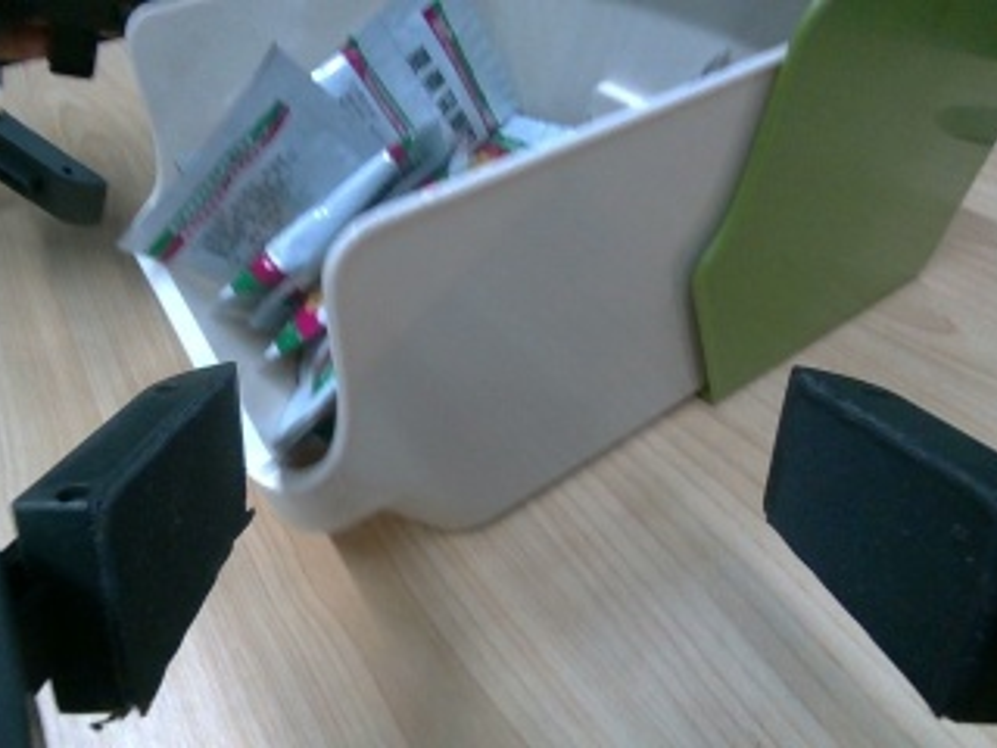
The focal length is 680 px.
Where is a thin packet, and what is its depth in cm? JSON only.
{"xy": [285, 148], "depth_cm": 19.7}
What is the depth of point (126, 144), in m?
0.386
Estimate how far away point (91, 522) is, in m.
0.061
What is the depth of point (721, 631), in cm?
17.0
